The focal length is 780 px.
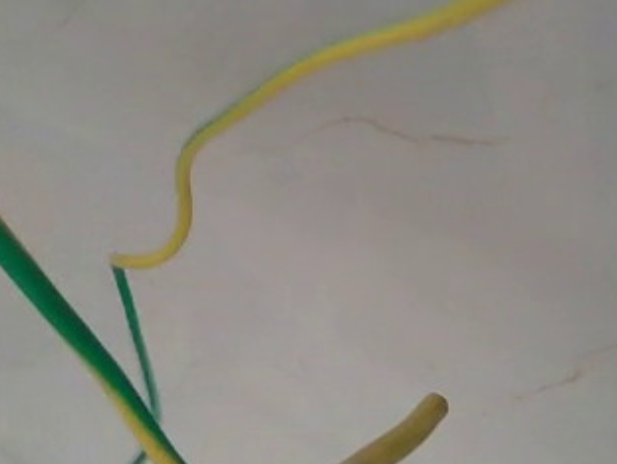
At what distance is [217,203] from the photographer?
352mm

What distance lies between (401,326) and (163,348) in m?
0.099

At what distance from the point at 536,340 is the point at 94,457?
17.3cm

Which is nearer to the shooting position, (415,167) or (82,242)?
(415,167)

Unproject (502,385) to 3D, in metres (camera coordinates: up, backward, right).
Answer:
(-0.052, -0.258, 0.065)

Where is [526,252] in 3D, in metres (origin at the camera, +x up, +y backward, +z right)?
(-0.008, -0.283, 0.080)

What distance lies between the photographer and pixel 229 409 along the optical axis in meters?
0.290

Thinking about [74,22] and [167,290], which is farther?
[74,22]

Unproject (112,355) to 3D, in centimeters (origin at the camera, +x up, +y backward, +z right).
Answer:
(-5.2, -32.2, -8.2)

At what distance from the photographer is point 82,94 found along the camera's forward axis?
1.422ft

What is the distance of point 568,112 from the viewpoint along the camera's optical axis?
31.3 cm

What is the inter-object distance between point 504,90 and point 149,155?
170mm

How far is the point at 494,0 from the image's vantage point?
1.150 ft

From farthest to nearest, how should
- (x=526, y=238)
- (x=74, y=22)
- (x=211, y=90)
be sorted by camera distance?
(x=74, y=22)
(x=211, y=90)
(x=526, y=238)

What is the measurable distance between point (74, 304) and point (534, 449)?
209 millimetres

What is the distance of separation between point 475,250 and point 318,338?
0.221ft

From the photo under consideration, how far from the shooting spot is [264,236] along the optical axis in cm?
33.1

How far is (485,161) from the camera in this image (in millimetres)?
313

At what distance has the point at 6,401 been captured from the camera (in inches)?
13.00

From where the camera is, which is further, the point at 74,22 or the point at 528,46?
the point at 74,22

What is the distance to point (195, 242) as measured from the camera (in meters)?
0.343

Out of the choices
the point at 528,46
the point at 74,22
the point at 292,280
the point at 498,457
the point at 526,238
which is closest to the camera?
the point at 498,457

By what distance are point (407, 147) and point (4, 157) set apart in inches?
8.90
